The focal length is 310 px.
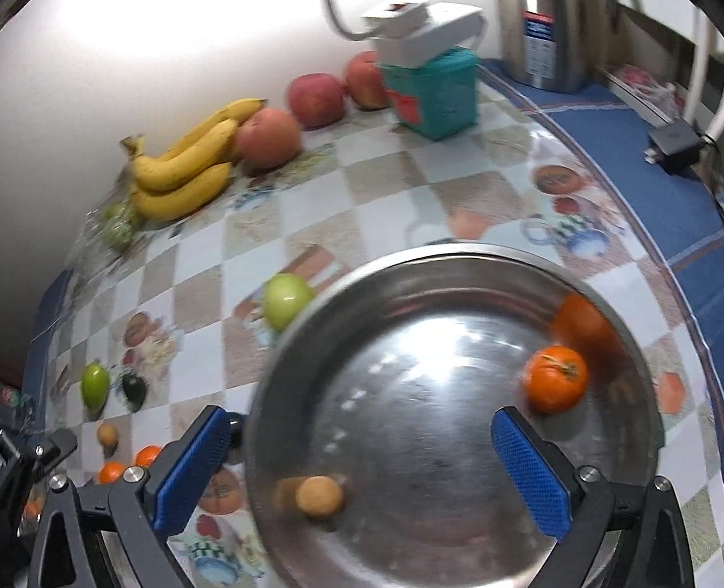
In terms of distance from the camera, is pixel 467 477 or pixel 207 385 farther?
pixel 207 385

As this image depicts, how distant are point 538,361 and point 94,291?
557 mm

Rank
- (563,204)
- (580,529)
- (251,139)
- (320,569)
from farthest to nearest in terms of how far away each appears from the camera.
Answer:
(251,139) → (563,204) → (320,569) → (580,529)

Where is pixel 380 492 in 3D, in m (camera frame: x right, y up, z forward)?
(0.011, -0.115, 0.153)

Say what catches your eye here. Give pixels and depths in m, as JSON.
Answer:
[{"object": "tangerine", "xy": [556, 378], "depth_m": 0.132}, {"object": "small brown fruit", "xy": [320, 496], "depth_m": 0.143}, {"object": "steel bowl", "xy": [360, 573], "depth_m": 0.126}]

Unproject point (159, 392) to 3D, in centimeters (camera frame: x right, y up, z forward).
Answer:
(-18.8, -8.7, 23.1)

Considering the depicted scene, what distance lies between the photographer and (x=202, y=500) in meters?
0.173

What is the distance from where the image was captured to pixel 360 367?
19.3 cm

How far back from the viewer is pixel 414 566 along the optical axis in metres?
0.125

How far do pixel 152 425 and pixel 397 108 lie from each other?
396 millimetres

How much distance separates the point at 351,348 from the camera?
0.635ft

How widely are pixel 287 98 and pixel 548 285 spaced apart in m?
0.358

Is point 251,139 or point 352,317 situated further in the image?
point 251,139

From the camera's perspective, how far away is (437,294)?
7.50 inches

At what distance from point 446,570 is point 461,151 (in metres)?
0.333

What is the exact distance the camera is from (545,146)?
0.798 feet

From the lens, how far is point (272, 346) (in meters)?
0.220

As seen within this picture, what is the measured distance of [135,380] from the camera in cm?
22.5
